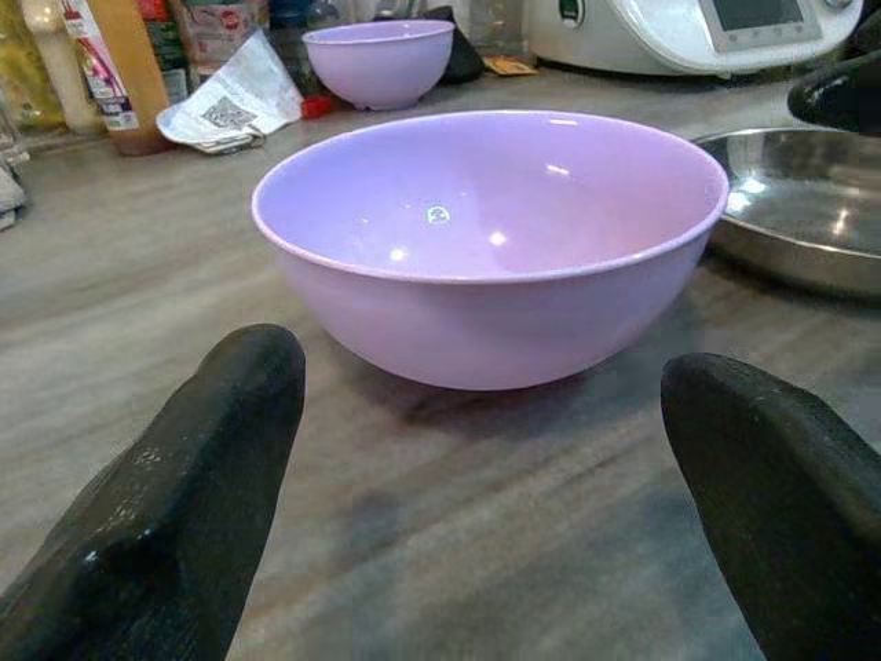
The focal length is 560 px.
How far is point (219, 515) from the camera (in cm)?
6.6
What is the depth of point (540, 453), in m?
0.162
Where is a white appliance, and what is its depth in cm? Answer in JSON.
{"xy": [668, 37], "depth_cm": 47.0}
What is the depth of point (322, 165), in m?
0.206
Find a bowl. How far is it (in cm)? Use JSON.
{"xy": [497, 248], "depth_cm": 23.0}
